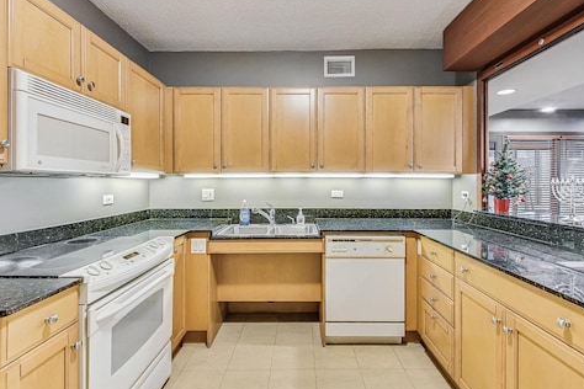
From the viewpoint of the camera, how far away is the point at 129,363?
1.83 meters

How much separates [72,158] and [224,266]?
66.8 inches

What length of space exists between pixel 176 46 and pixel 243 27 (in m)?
0.77

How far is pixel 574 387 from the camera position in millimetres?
1194

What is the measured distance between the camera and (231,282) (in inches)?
127

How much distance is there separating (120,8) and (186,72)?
0.88 m

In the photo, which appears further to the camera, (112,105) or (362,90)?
(362,90)

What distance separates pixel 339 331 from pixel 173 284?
1.32 meters

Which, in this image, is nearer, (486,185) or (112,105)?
(112,105)

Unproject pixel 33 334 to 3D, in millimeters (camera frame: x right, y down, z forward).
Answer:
(-850, 462, 1222)

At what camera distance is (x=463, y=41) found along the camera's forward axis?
2.76 m

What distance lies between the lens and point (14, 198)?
78.9 inches

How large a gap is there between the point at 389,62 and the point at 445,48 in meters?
0.53

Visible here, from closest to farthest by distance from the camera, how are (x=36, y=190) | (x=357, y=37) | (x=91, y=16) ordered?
(x=36, y=190), (x=91, y=16), (x=357, y=37)

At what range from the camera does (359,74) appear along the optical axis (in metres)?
3.50

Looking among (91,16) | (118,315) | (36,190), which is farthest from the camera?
(91,16)

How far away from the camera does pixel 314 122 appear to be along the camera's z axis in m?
3.30

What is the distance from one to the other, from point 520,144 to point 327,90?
1.90m

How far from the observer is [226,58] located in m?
3.55

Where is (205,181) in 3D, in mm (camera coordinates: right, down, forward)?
(-838, -121, 3616)

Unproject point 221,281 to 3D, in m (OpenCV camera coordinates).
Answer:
(-0.62, 0.76, 3.23)

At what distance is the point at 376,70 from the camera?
11.5 feet

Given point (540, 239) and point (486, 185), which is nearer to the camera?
point (540, 239)
